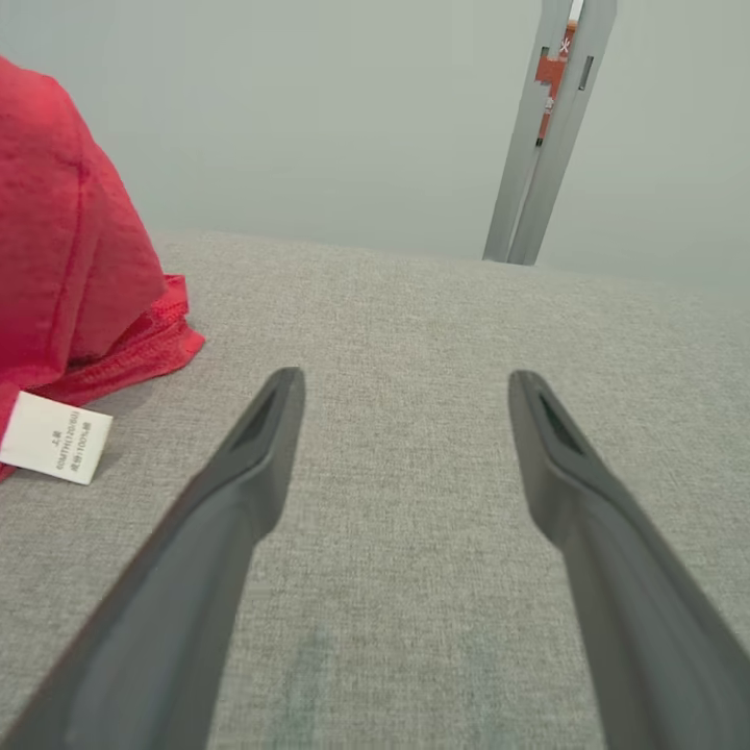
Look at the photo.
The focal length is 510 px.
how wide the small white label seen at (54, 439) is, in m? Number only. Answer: 0.032
